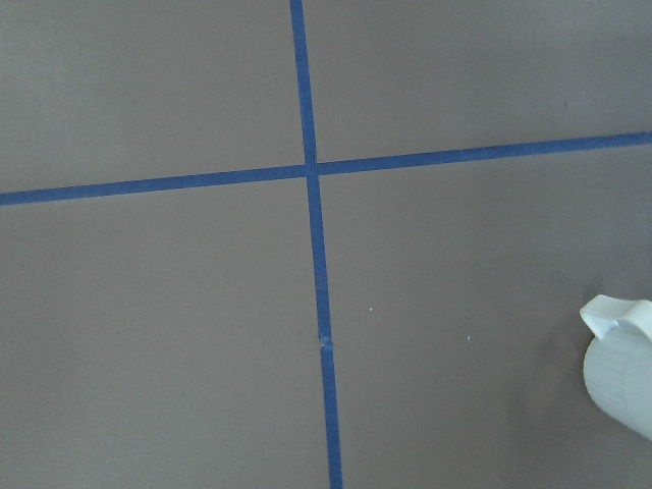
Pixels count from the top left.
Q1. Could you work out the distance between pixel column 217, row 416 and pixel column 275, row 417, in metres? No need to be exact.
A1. 0.05 metres

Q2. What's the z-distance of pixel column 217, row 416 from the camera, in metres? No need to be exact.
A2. 0.37 metres

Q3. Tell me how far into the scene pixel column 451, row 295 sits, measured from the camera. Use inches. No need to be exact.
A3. 15 inches

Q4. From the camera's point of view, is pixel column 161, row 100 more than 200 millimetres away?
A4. yes

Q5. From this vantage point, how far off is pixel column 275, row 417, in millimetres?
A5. 371 millimetres

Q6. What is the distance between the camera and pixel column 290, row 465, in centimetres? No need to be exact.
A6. 37 centimetres

